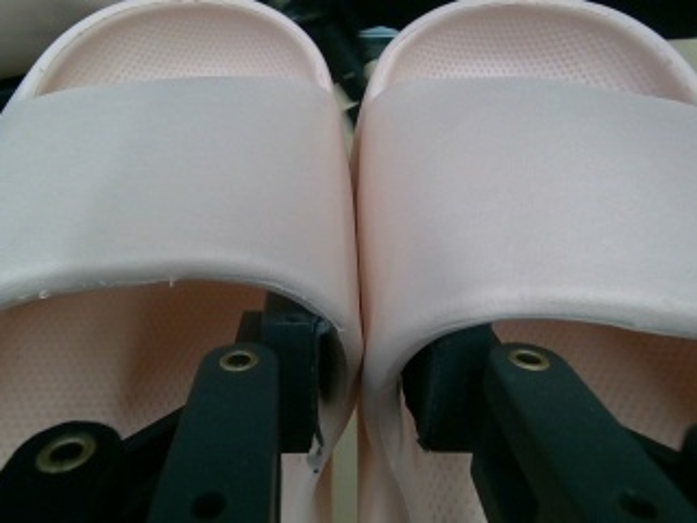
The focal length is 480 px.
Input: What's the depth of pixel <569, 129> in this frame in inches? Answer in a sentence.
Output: The distance from the camera to pixel <569, 129> is 3.7 inches.
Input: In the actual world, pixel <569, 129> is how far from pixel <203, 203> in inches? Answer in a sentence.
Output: Taking depth into account, pixel <569, 129> and pixel <203, 203> are 2.8 inches apart.
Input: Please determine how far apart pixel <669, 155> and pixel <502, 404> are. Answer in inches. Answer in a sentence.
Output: The straight-line distance between pixel <669, 155> and pixel <502, 404> is 2.4 inches.
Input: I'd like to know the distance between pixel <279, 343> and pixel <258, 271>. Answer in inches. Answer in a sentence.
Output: distance from pixel <279, 343> to pixel <258, 271> is roughly 0.5 inches
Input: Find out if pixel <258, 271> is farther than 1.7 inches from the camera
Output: yes
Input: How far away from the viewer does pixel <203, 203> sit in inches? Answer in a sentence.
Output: Seen from the camera, pixel <203, 203> lies at a depth of 3.2 inches.
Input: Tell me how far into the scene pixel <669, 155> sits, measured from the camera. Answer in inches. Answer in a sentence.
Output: Pixel <669, 155> has a depth from the camera of 3.6 inches.
